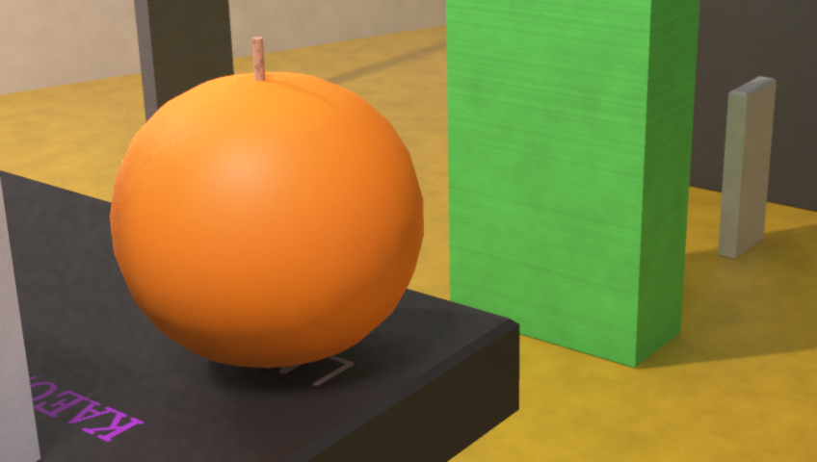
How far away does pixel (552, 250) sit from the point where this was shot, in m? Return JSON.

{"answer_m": 1.88}

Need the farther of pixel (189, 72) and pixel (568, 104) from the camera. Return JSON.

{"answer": "pixel (189, 72)"}

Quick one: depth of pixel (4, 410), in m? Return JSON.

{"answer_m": 0.28}

